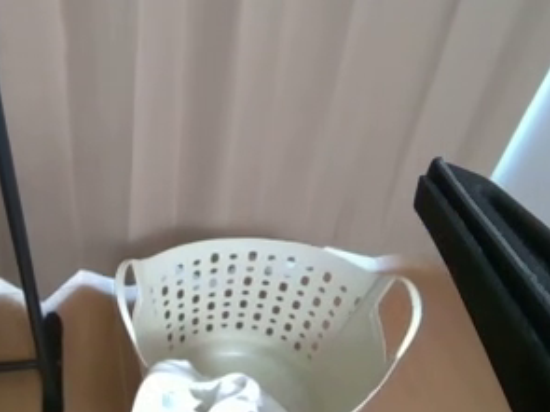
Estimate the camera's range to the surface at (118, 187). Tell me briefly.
The distance from the camera to the surface at (118, 187) is 1.164 m.

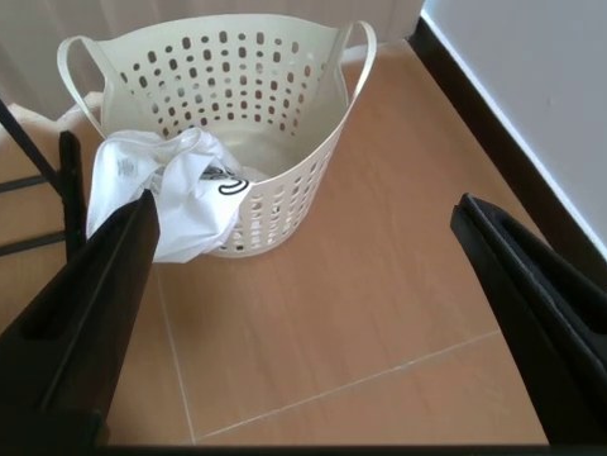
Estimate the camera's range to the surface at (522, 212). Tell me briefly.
The distance from the camera to the surface at (522, 212) is 0.967 m.

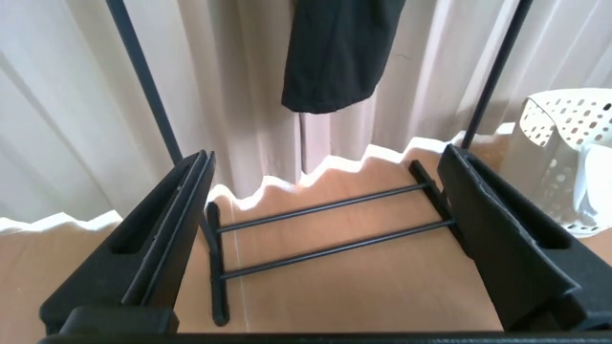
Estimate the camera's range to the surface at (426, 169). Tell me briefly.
The distance from the camera to the surface at (426, 169) is 1.200 m.

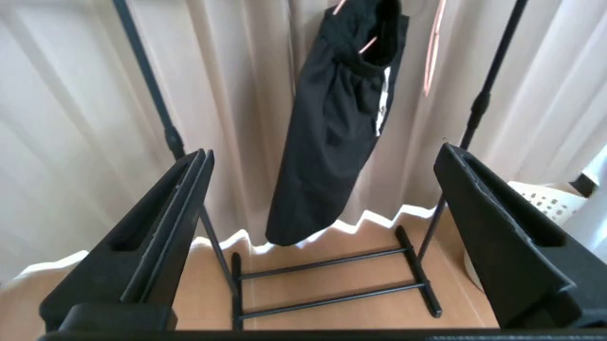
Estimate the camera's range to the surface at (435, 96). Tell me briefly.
The distance from the camera to the surface at (435, 96) is 1.053 m.

